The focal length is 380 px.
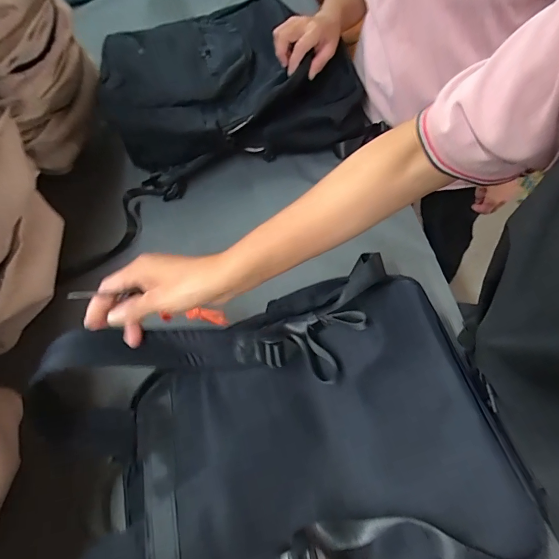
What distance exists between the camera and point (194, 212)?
0.664m

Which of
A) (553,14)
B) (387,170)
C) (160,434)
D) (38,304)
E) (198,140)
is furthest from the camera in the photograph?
(198,140)

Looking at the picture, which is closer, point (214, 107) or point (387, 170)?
point (387, 170)

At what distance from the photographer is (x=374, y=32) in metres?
0.650

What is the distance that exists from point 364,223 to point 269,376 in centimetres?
19.2

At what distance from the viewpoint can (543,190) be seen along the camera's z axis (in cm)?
23.8

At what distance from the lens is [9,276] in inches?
19.65

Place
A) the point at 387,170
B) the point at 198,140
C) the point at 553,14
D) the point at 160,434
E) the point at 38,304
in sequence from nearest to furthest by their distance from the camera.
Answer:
the point at 553,14 → the point at 387,170 → the point at 160,434 → the point at 38,304 → the point at 198,140

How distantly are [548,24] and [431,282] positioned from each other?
0.361 m

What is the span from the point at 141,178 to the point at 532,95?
626 mm

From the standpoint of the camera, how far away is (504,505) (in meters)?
0.297

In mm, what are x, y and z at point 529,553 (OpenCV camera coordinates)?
(191, 209, 283)

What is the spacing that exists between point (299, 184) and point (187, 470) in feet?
1.686

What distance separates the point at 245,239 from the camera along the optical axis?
0.337m

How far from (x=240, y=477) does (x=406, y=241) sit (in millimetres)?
372

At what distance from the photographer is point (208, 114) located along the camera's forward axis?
2.005ft

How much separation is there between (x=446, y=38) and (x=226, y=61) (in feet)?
1.173

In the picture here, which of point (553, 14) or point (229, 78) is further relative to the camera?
point (229, 78)

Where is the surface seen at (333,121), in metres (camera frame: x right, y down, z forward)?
(0.091, -0.265, 0.631)

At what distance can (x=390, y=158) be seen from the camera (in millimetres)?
321

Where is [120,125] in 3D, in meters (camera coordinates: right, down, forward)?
(-0.278, -0.270, 0.675)

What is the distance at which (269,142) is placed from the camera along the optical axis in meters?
0.644

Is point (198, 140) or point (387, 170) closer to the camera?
point (387, 170)
